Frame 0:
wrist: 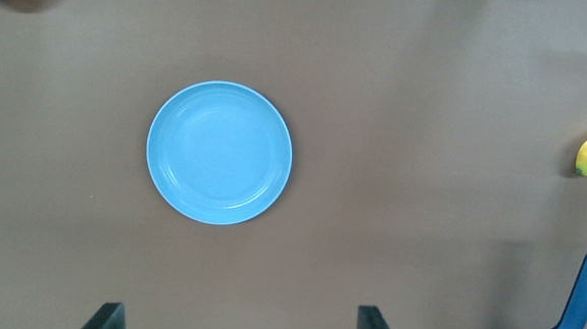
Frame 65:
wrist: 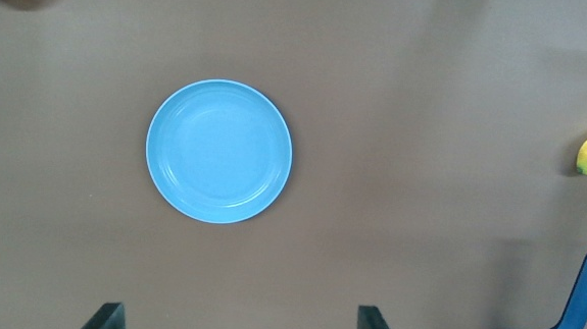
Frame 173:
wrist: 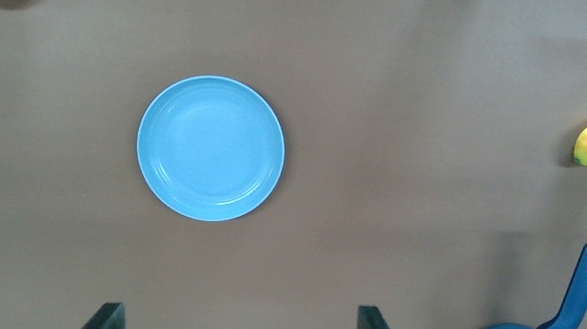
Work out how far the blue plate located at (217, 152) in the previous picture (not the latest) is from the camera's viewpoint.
About 0.558 metres

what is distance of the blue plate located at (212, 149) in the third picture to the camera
About 0.552 metres

